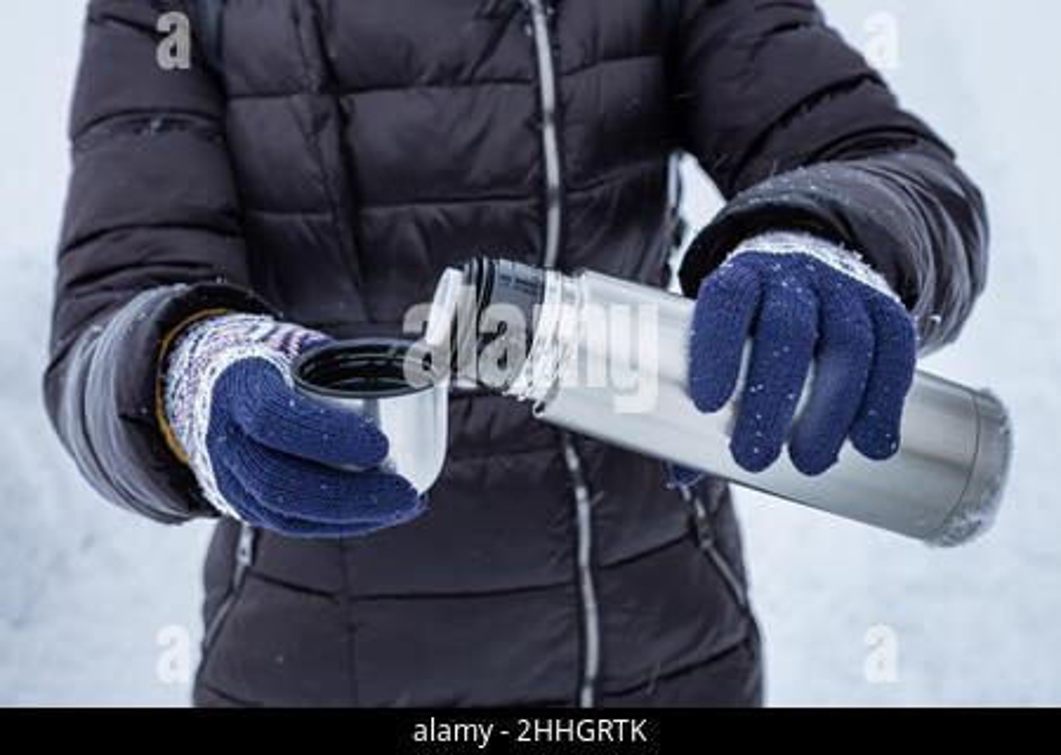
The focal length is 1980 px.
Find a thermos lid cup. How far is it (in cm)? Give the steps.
Position in the image: (385, 399)
Opposite edges: (326, 345), (444, 454)
Apparent span = sqrt((444 - 326)**2 + (454 - 345)**2) = 161 px
True span ~ 7.9 cm
Distance from the camera = focal length * true span / apparent span = 1980 * 7.9 / 161 = 97.2 cm
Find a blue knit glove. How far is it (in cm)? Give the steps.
Position in the image: (277, 435)
Opposite edges: (178, 343), (378, 529)
Apparent span = sqrt((378 - 178)**2 + (529 - 343)**2) = 273 px
True span ~ 13.5 cm
Distance from the camera = focal length * true span / apparent span = 1980 * 13.5 / 273 = 97.9 cm
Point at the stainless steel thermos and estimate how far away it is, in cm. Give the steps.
Position in the image: (651, 406)
Opposite edges: (435, 307), (1000, 496)
Apparent span = sqrt((1000 - 435)**2 + (496 - 307)**2) = 596 px
True span ~ 29.1 cm
Distance from the camera = focal length * true span / apparent span = 1980 * 29.1 / 596 = 96.7 cm
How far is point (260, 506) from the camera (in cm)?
98.7
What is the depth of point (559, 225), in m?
1.179
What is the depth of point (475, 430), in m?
1.210
